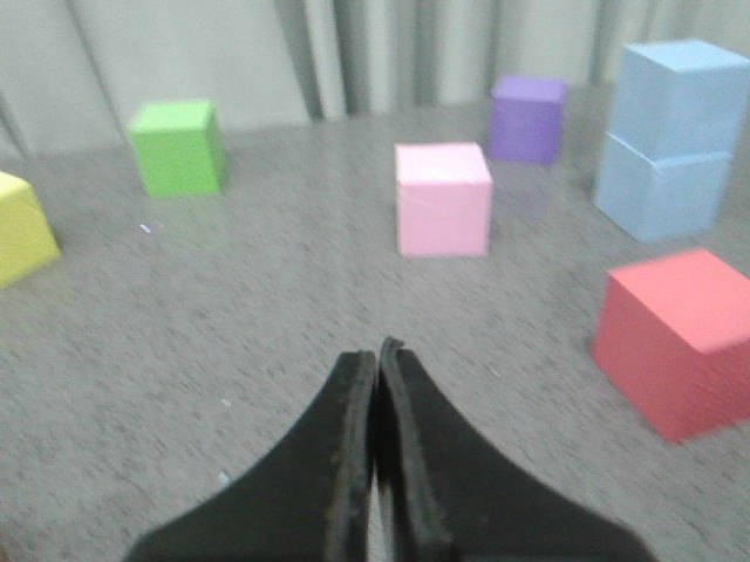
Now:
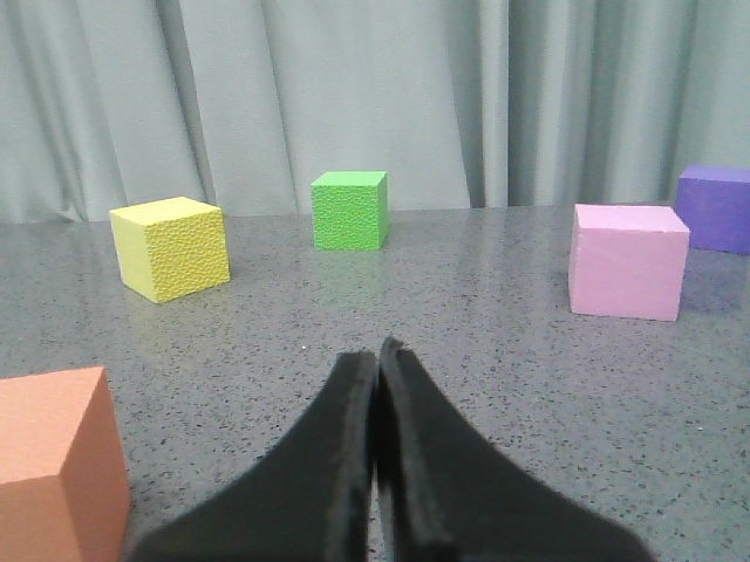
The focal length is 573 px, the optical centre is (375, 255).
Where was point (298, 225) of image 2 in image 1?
[125, 161]
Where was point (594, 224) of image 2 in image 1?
[413, 174]
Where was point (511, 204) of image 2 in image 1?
[349, 111]
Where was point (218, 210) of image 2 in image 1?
[28, 186]
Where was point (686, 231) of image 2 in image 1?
[487, 179]
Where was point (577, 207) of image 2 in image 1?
[399, 152]
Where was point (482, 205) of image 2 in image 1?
[319, 115]
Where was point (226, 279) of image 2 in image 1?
[55, 253]
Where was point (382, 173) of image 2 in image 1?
[208, 105]
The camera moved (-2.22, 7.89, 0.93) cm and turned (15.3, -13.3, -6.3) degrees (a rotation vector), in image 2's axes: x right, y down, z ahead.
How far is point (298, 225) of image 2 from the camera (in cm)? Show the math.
Same point in image 1: (125, 161)
Lens distortion: small
With the camera's turn undone = (125, 161) rotated by (-15.3, 13.3, 6.3) degrees = (276, 299)
Parallax in y = 299 - 225 = 74 px
Pixels from centre = 299 - 255 = 44 px
Depth = (focal length * move down - pixels from centre * move ahead) / parallax = (573 * 7.89 - 44 * 0.93) / 74 = (4520.97 - 40.92) / 74 = 4480.05 / 74 = 60.5 cm
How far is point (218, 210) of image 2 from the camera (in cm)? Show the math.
Same point in image 1: (28, 186)
Lens distortion: small
With the camera's turn undone = (28, 186) rotated by (-15.3, 13.3, 6.3) degrees = (191, 312)
Parallax in y = 312 - 210 = 102 px
Pixels from centre = 312 - 255 = 57 px
Depth = (focal length * move down - pixels from centre * move ahead) / parallax = (573 * 7.89 - 57 * 0.93) / 102 = (4520.97 - 53.01) / 102 = 4467.96 / 102 = 43.8 cm
